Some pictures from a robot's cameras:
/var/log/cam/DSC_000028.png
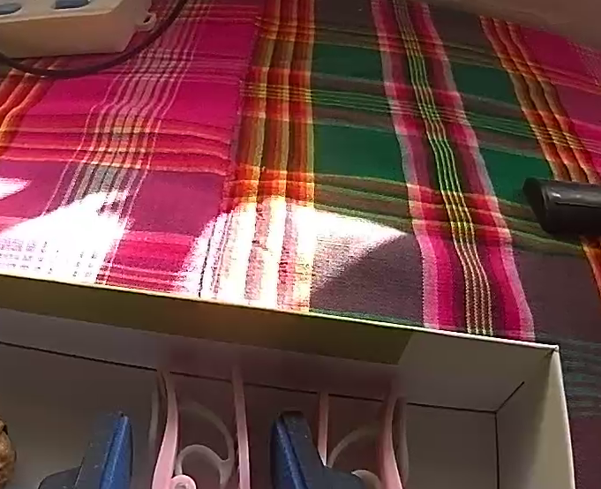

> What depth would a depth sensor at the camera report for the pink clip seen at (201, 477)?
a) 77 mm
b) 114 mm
b
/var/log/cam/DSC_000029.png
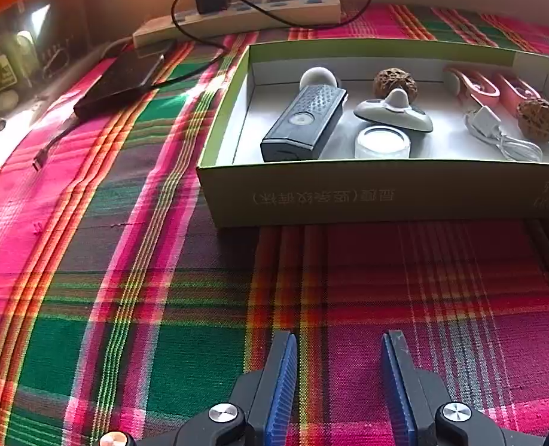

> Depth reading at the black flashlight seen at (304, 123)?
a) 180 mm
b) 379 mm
a
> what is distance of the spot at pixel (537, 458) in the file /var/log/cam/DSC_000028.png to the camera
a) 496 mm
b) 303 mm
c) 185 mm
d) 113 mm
d
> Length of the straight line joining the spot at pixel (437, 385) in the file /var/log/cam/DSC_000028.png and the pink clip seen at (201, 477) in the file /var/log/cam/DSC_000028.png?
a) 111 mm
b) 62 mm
b
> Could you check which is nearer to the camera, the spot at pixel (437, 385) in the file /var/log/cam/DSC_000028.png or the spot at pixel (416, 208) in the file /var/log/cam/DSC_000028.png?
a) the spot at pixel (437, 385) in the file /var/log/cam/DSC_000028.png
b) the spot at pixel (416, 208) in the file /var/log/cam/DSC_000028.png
a
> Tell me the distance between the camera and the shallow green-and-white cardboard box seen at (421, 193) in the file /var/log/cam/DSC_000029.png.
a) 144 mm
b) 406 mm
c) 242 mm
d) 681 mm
a
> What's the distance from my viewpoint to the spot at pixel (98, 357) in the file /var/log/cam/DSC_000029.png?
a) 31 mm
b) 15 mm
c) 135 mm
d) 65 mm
c
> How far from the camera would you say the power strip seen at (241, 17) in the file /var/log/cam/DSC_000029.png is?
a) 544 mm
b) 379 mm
b
